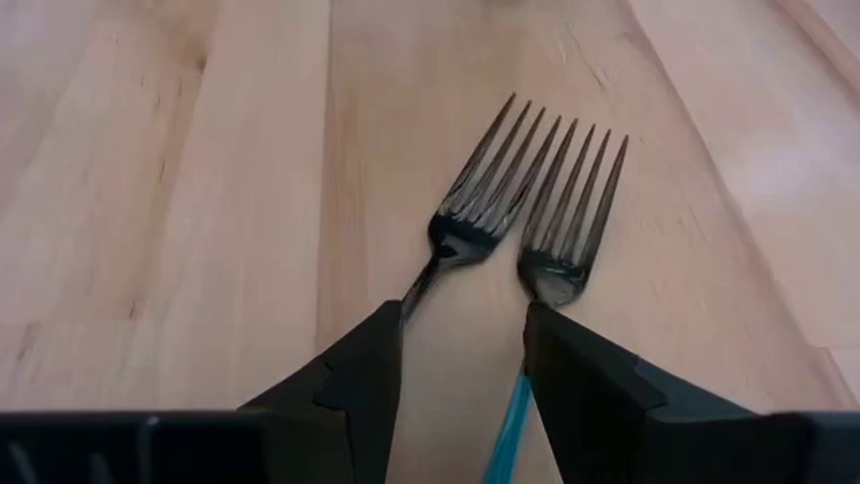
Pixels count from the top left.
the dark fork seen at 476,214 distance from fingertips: 3.3 cm.
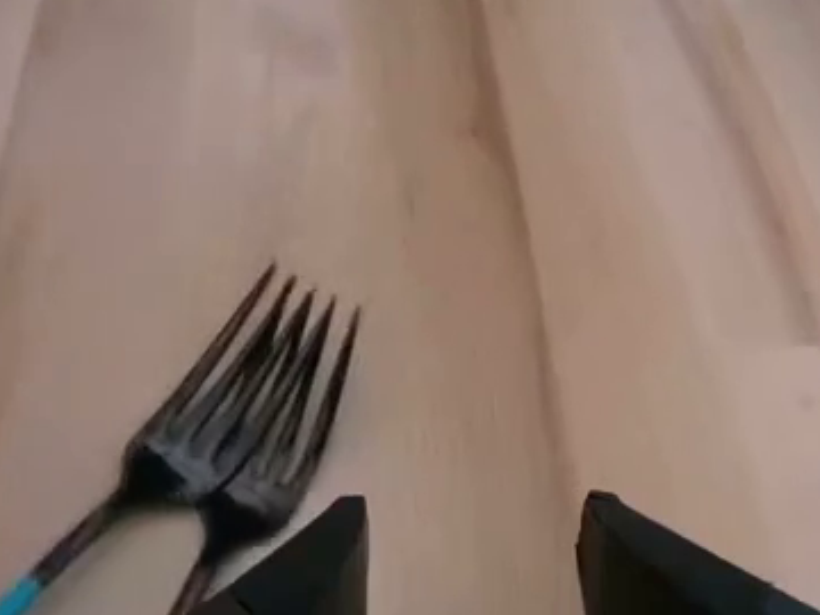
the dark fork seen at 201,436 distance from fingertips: 7.5 cm.
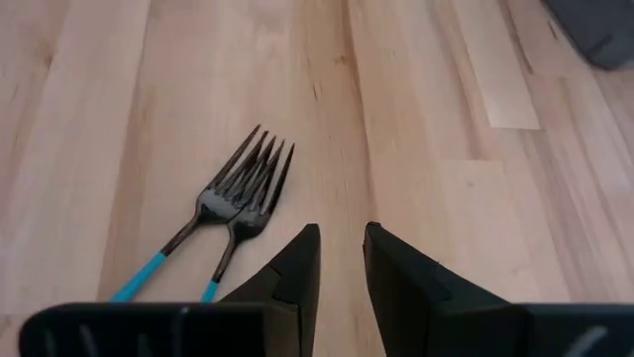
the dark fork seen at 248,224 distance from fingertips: 7.2 cm.
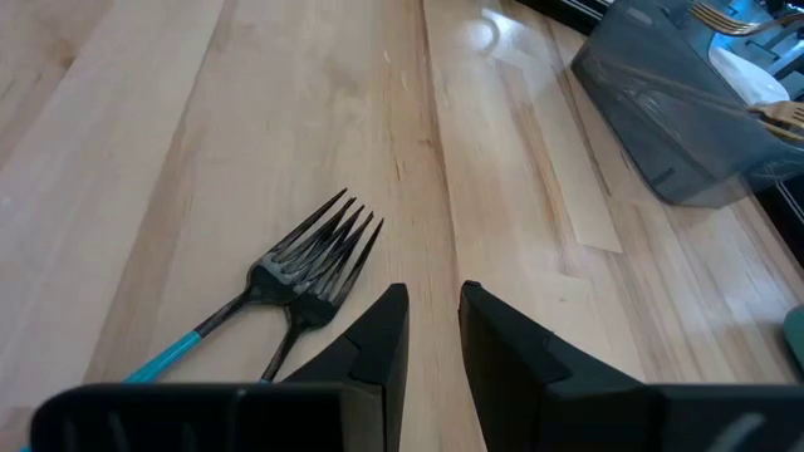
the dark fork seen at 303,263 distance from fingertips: 7.7 cm.
